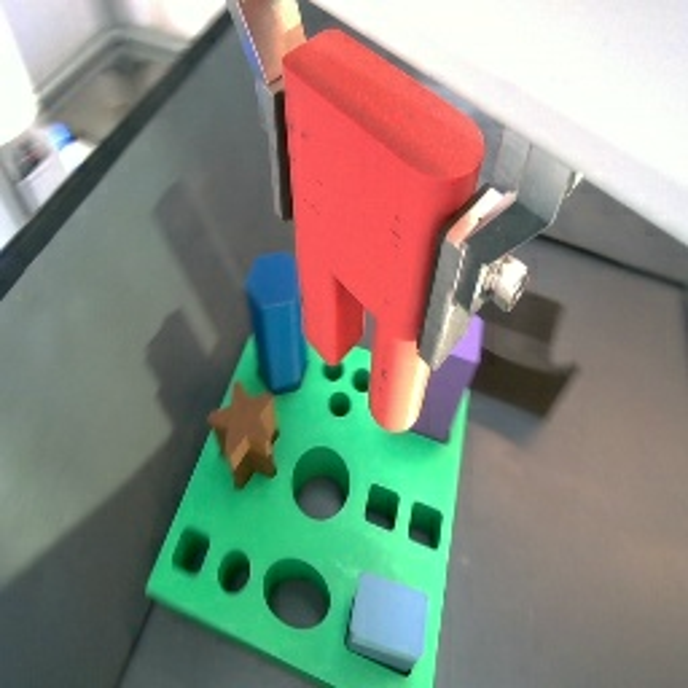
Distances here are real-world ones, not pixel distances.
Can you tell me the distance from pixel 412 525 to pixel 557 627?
0.467 ft

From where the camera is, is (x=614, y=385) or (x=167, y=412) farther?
(x=614, y=385)

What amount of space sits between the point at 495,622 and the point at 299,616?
6.92 inches

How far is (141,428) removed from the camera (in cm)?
38.0

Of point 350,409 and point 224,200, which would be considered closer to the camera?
point 350,409

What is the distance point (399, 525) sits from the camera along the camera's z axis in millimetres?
361

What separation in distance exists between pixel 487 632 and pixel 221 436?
267 millimetres

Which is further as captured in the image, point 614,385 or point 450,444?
point 614,385

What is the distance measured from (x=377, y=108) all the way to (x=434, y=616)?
0.305 meters

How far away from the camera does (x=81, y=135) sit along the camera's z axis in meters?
0.735

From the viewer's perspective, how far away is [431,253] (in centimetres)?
12.1

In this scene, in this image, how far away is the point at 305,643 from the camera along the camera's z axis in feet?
1.047

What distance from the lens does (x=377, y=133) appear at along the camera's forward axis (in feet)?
0.369

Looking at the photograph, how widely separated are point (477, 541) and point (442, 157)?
0.364 metres

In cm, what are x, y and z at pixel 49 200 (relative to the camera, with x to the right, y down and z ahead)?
(-27.0, -10.4, 39.2)

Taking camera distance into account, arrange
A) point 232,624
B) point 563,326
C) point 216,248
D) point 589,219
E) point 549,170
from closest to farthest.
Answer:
point 549,170 → point 232,624 → point 216,248 → point 563,326 → point 589,219

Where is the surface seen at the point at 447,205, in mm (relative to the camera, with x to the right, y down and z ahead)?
(29, -28, 109)

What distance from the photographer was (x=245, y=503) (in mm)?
367

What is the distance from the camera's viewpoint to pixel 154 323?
0.401 m

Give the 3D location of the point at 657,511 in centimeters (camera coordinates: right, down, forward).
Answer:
(32.6, 12.6, 42.3)

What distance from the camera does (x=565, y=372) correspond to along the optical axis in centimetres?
42.0

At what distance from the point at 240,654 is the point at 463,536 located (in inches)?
8.68

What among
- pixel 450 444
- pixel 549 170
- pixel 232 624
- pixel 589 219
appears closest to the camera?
pixel 549 170
